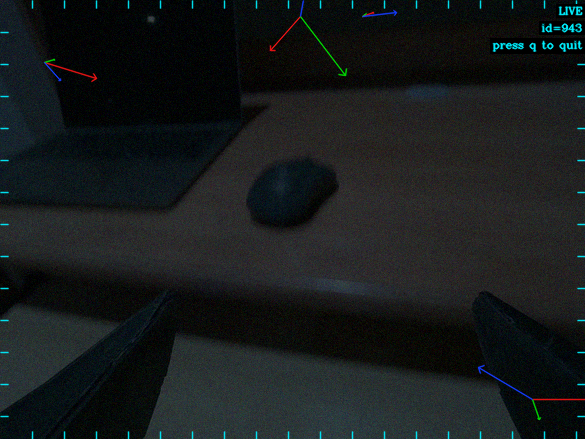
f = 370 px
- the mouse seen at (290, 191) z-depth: 29.3 cm
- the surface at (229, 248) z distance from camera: 29.2 cm
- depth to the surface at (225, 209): 33.8 cm
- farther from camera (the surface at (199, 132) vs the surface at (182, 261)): The surface at (199, 132)
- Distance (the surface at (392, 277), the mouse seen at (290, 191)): 10.4 cm
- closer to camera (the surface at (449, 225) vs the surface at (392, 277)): The surface at (392, 277)
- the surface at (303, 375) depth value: 27.4 cm
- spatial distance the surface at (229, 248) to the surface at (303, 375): 11.3 cm
